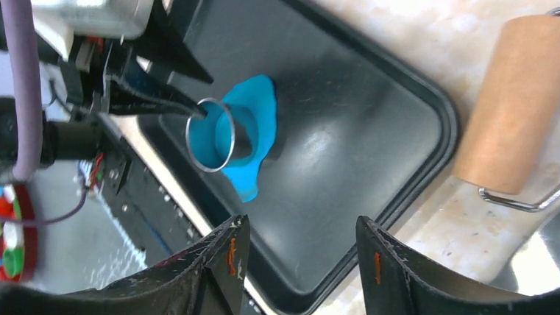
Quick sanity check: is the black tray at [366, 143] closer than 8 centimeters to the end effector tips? No
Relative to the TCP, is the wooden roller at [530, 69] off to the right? Yes
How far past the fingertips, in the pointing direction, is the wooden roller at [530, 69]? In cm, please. About 7.1 centimeters
